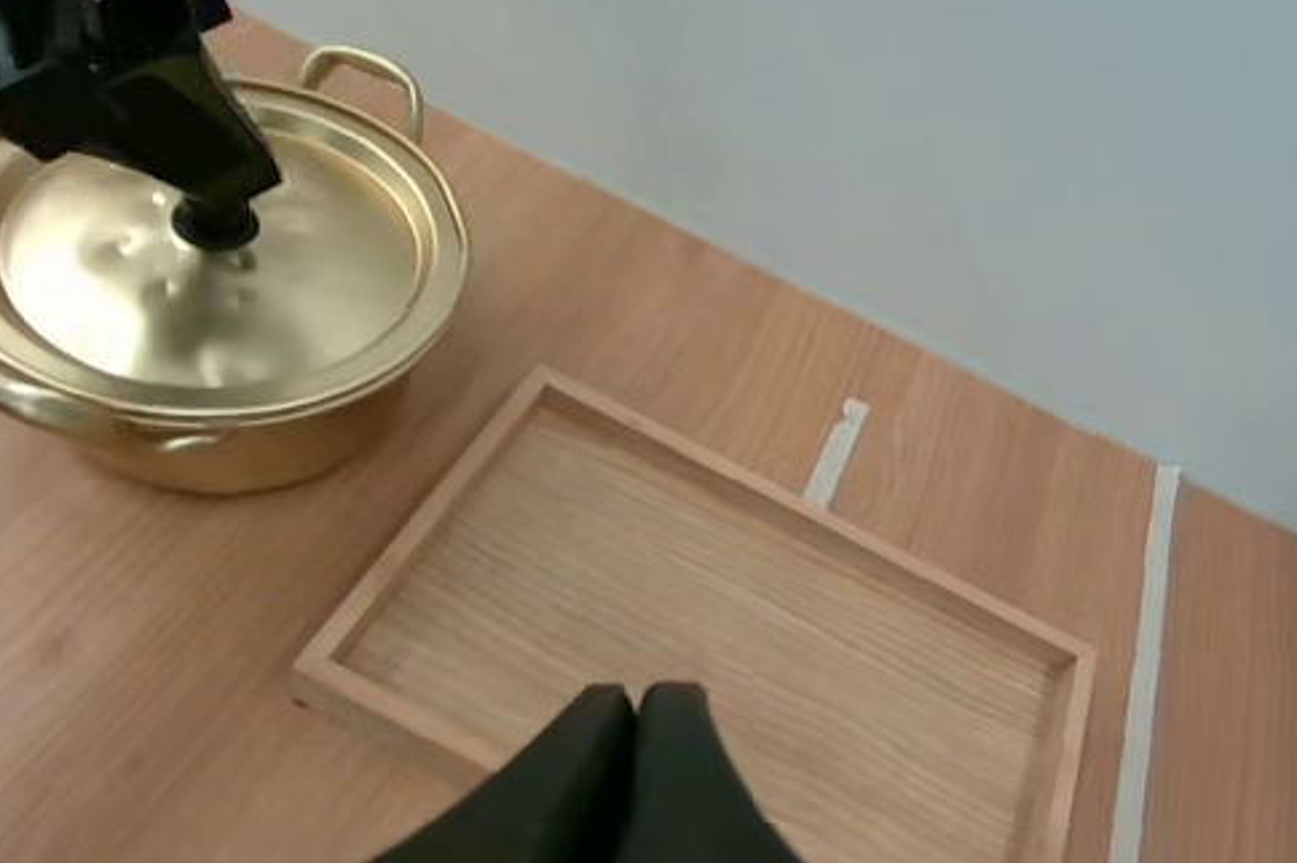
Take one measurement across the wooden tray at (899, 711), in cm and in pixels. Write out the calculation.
Actual size: about 25.7 cm
Edges: (408, 525), (1060, 851)
Apparent size = sqrt((1060 - 408)^2 + (851 - 525)^2) = 729 px
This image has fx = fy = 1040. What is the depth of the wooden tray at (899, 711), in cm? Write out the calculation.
Depth = focal length * actual size / apparent size = 1040 * 25.7 / 729 = 36.7 cm
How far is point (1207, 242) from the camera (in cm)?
44.9
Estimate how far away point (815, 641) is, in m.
0.405
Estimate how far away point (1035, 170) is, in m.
0.455
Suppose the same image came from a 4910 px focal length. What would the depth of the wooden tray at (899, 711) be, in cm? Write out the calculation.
Depth = focal length * actual size / apparent size = 4910 * 25.7 / 729 = 173.1 cm
